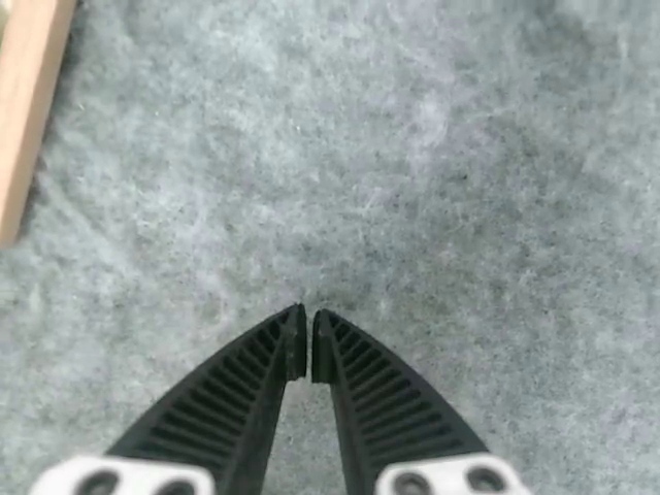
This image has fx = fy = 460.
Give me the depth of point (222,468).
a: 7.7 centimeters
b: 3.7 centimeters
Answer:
a
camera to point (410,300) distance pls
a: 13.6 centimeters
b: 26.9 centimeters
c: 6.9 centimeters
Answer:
a
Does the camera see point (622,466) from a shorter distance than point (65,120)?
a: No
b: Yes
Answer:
a
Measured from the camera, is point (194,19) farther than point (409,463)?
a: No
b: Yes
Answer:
b
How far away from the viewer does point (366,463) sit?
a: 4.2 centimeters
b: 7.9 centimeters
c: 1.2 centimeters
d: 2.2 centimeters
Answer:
b
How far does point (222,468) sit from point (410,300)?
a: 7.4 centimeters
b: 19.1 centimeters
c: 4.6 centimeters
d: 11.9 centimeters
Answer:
a
